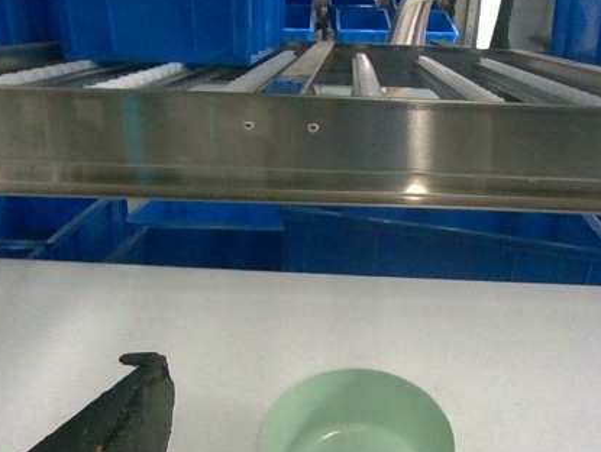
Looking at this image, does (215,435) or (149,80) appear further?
(149,80)

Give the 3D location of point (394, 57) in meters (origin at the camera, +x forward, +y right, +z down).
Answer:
(1.313, 0.214, -0.379)

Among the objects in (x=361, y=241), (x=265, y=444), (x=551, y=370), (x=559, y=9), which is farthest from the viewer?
(x=559, y=9)

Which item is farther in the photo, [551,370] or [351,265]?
[351,265]

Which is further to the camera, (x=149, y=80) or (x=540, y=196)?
(x=149, y=80)

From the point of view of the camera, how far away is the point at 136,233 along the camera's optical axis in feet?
4.06

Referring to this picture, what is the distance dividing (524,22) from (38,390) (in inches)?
69.70

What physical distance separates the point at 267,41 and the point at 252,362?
755 millimetres

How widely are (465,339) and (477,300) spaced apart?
2.53 inches

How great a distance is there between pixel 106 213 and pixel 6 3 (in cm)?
55.5

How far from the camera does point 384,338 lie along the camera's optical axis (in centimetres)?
50.0

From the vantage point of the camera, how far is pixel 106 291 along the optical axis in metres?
0.57

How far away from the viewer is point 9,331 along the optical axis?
52.1 cm

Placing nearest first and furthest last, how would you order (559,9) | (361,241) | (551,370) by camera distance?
(551,370) → (361,241) → (559,9)

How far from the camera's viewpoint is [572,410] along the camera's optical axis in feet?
1.37

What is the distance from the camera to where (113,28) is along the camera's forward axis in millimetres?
980

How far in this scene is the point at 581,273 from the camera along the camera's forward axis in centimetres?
76.3

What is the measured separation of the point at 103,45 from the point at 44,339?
0.63 meters

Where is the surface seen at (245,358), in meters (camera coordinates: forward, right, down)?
(0.480, -0.044, 0.109)

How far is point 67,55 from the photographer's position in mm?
1007

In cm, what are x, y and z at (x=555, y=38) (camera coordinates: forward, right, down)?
(118.4, 53.3, -39.3)

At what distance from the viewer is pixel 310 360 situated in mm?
476

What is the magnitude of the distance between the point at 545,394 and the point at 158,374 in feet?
1.36
